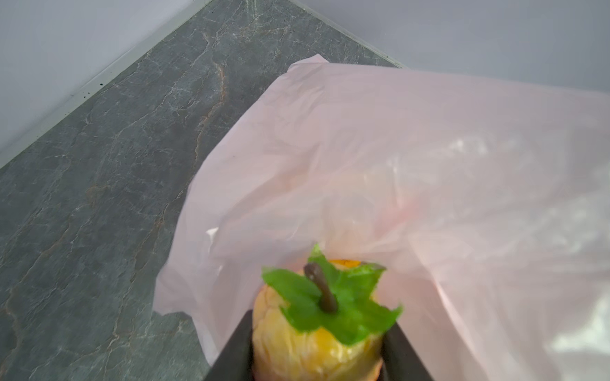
the spot at (282, 366) depth value: 6 cm.
true distance the yellow-orange pear at (309, 354) to the spot at (48, 127): 47 cm.
the yellow-orange pear at (309, 354)/the spot at (266, 13) closer to camera: The yellow-orange pear at (309, 354).
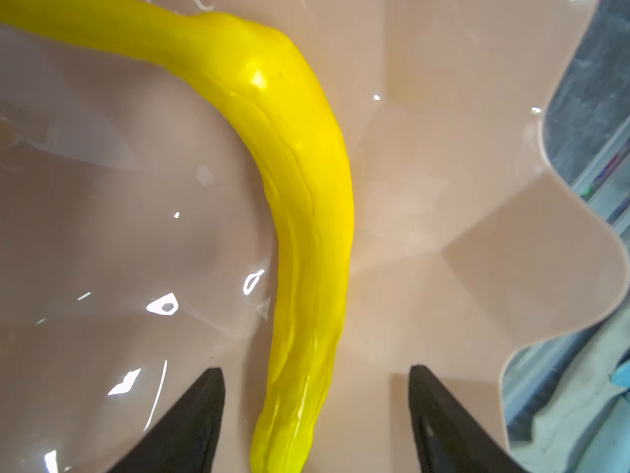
the banana at (308, 197) depth value: 9 cm.
true distance the banana at (308, 197) to the spot at (123, 231): 8 cm.
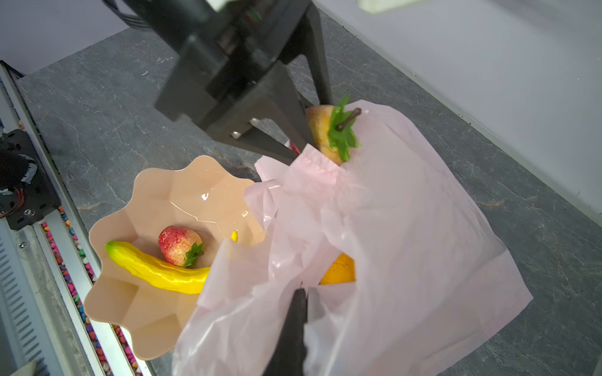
the pear at (321, 130) depth value: 13 cm.
true distance the bowl at (157, 201) to the pear at (321, 130): 33 cm.
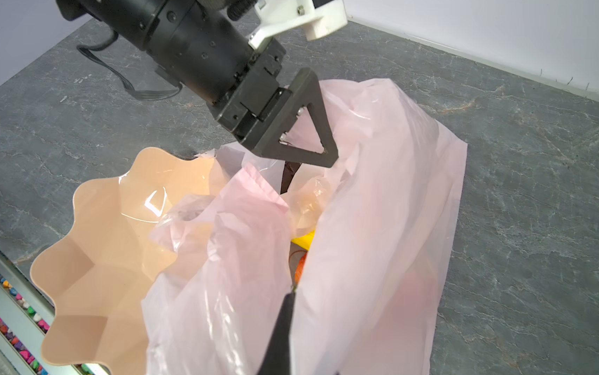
the peach bowl at (101, 261) depth value: 31 cm.
true distance the spot at (568, 119) to the peach bowl at (101, 261): 76 cm.
